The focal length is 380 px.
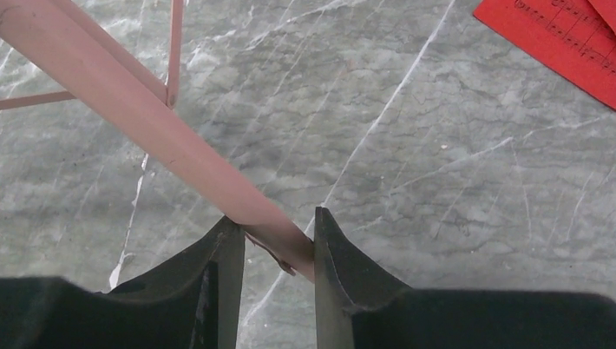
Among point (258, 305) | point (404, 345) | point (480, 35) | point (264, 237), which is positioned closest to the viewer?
point (404, 345)

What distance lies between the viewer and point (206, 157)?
11.2 centimetres

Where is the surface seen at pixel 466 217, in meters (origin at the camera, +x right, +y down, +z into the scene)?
(0.107, 0.029, 0.258)

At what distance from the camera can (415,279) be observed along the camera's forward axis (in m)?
0.254

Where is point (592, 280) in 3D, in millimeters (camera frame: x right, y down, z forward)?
(183, 68, 248)

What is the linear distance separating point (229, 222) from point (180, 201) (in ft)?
0.527

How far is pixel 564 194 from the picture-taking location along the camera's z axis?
25.7 cm

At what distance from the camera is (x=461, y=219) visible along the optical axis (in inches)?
10.17

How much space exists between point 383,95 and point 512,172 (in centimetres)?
10.3

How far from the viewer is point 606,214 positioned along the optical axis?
25.4 centimetres

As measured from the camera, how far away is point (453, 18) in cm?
28.0

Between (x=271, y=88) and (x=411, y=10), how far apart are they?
0.120m

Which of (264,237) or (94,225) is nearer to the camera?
(264,237)

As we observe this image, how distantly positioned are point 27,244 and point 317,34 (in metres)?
0.268

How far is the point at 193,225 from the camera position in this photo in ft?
0.875

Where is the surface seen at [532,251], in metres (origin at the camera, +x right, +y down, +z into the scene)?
(0.148, 0.051, 0.253)

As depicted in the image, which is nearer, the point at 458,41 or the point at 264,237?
the point at 264,237

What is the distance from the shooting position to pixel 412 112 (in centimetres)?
27.1

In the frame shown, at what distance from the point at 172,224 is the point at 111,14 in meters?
0.179

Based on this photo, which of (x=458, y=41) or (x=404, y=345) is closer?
(x=404, y=345)

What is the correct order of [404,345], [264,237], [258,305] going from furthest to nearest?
[258,305]
[264,237]
[404,345]

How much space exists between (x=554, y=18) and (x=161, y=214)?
1.043 feet

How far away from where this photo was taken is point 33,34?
0.272 feet
